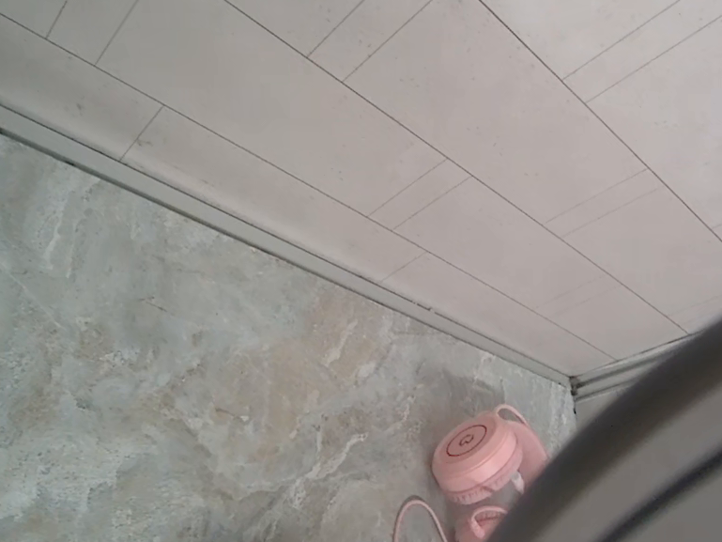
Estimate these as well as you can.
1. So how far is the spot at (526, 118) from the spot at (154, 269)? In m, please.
0.360
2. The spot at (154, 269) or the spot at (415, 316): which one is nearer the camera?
spot at (154, 269)
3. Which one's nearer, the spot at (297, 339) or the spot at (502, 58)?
spot at (502, 58)
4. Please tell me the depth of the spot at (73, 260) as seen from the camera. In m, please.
0.535
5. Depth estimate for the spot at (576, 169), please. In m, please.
0.628
